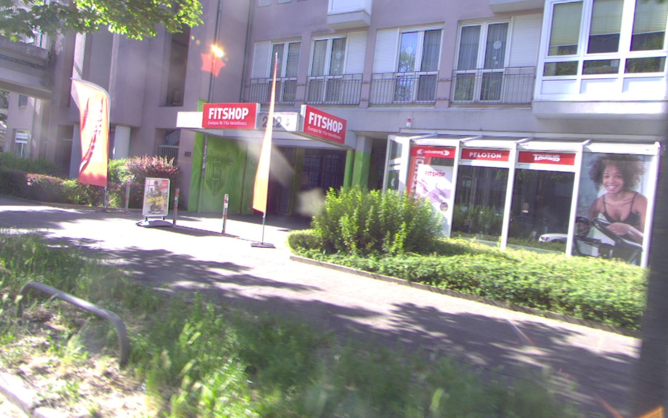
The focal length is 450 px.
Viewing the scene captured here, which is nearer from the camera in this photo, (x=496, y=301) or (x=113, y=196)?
(x=496, y=301)

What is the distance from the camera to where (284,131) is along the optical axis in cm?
1232

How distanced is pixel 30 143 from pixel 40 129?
4.09 feet

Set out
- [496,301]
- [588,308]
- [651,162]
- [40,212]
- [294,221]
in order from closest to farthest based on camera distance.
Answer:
1. [588,308]
2. [496,301]
3. [651,162]
4. [40,212]
5. [294,221]

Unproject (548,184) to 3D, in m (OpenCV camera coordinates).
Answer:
(6.96, -0.76, 14.17)

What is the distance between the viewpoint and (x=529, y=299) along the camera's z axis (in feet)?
19.4

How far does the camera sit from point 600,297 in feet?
17.9

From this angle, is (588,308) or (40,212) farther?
(40,212)

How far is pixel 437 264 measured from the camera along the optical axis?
6.79m

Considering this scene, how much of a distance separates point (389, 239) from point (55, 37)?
553 centimetres

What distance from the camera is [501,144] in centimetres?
1003

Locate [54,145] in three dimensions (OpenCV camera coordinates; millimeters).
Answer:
(-12548, -2750, 21372)

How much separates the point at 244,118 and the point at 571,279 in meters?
9.66

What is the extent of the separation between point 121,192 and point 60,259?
8.77m

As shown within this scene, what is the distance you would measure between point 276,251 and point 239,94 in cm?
974

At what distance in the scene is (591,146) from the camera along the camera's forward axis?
8.99m

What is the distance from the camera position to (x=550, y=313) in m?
5.70

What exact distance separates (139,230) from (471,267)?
24.9ft

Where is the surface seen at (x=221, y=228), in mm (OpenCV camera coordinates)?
(-2977, 509, 12345)

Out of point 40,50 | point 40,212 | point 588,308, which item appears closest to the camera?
point 588,308

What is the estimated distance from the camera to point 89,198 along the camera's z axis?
13.7 metres

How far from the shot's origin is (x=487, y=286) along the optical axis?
6.19 m

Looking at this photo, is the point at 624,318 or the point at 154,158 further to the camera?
the point at 154,158
